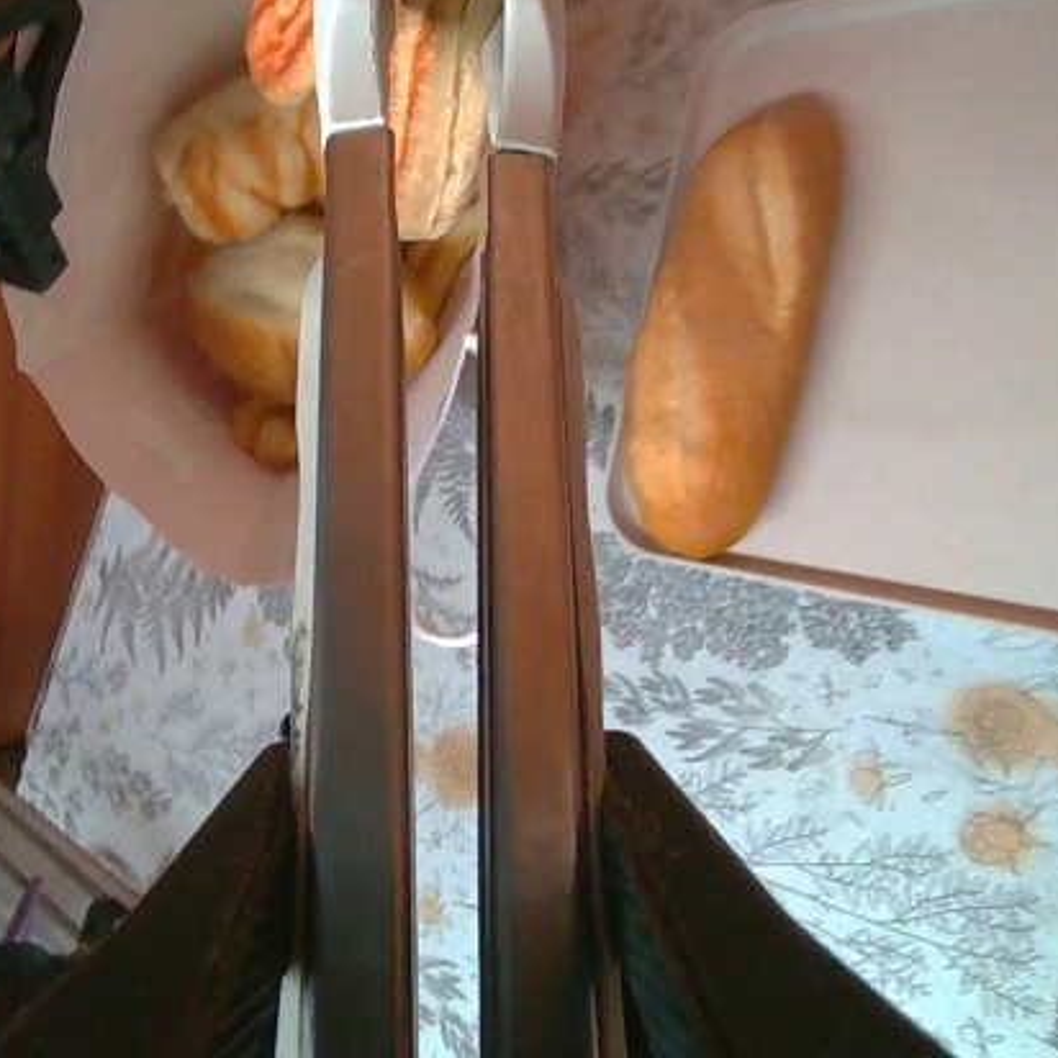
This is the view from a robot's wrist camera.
The real-world length of the loaf near (717, 363) comes to approximately 21 centimetres.
The loaf near (717, 363) has a width of 7 centimetres.
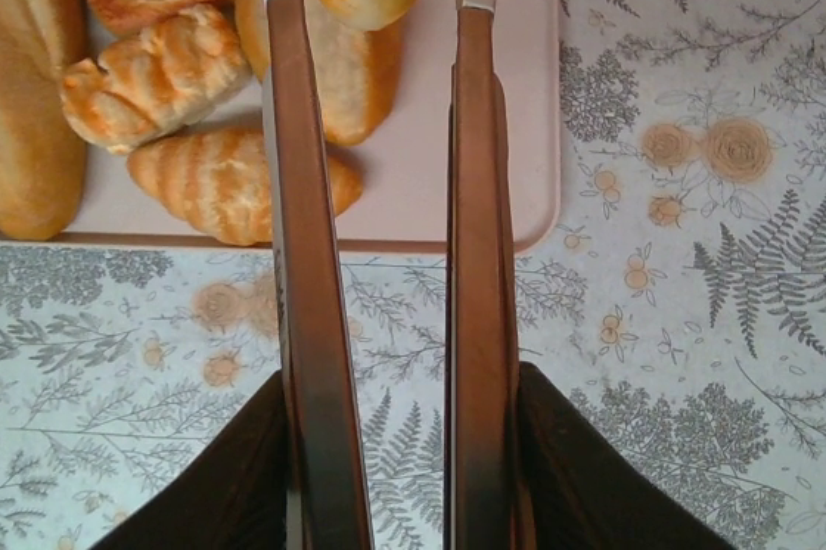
The real-world length of the croissant near (158, 78) comes to approximately 11 centimetres.
The croissant near (158, 78) has a width of 6 centimetres.
